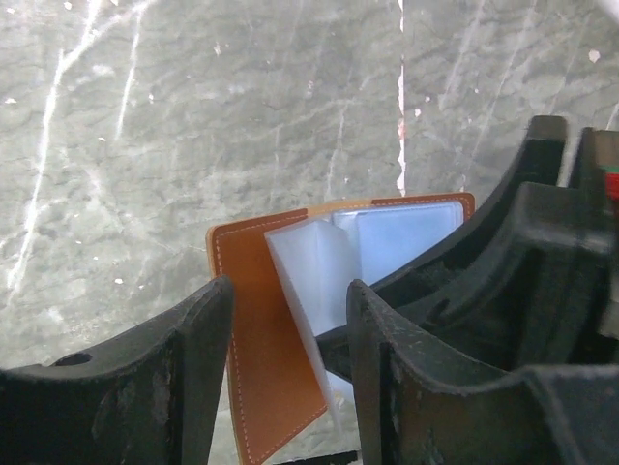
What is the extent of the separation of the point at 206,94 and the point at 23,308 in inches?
5.32

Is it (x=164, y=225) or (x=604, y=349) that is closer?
(x=604, y=349)

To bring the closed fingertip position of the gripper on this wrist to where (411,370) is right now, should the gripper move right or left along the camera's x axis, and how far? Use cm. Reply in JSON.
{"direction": "right", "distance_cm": 2.4}

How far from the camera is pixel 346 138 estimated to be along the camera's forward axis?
21.6cm

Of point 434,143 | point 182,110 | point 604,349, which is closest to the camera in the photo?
point 604,349

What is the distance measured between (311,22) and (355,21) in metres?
0.022

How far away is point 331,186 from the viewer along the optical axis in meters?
0.218

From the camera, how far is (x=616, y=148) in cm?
10.6

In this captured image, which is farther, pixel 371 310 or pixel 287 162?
pixel 287 162

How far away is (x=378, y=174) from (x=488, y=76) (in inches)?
3.20

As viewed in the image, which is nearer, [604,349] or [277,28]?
[604,349]

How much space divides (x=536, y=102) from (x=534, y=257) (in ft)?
0.608

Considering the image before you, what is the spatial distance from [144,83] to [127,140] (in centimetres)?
2.8

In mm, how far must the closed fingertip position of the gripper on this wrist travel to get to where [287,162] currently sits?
83

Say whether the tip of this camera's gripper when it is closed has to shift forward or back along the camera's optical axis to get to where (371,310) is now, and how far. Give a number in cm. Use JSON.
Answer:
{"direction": "back", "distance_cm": 4.2}

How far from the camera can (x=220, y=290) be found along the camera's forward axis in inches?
4.96

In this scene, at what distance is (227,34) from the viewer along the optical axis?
196mm

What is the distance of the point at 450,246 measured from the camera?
151 millimetres

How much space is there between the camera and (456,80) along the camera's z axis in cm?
22.3

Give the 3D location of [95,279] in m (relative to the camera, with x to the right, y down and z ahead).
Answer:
(-0.105, 0.023, 0.202)

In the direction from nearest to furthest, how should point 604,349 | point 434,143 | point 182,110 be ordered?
1. point 604,349
2. point 182,110
3. point 434,143

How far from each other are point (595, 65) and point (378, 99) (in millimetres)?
133

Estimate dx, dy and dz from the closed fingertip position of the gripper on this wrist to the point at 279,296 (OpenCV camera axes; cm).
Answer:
(-0.6, 0.8, 2.5)

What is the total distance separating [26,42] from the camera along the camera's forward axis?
18.0 centimetres

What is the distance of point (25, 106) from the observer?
18.4 cm

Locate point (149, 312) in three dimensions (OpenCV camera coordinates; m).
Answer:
(-0.081, 0.040, 0.210)

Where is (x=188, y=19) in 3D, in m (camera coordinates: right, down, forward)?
(-0.056, -0.098, 0.192)
